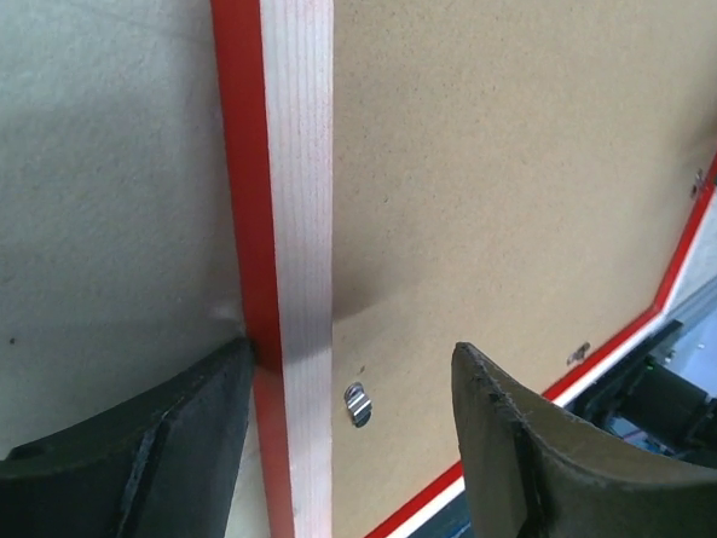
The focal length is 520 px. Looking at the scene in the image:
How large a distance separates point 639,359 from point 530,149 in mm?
371

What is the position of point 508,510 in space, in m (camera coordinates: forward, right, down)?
(0.084, 0.024, 0.039)

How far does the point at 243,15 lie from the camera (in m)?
0.100

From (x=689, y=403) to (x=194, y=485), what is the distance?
481mm

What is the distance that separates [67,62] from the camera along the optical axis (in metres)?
0.092

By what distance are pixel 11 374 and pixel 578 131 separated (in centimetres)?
20.8

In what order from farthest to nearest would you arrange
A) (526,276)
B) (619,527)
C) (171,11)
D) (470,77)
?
(526,276) > (470,77) > (171,11) > (619,527)

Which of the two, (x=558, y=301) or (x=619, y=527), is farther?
(x=558, y=301)

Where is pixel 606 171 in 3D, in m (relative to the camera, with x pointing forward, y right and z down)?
(0.246, 0.121, -0.048)

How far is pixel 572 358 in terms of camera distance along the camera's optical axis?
0.348 metres

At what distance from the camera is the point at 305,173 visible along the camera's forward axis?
12.2cm

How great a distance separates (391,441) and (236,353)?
0.123 meters

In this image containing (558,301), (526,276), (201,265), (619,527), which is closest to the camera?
(619,527)

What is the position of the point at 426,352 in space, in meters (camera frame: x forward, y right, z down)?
(0.215, 0.028, 0.035)

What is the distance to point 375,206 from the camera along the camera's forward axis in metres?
0.155

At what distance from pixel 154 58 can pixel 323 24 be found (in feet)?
0.112

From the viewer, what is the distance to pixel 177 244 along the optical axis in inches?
4.80

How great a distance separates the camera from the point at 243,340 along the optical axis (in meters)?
0.141

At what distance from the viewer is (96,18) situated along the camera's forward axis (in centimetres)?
9.1

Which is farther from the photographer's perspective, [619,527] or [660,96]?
[660,96]

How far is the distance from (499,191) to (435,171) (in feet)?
0.136

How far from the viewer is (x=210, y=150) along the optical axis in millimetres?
116

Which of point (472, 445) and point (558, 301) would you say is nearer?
point (472, 445)
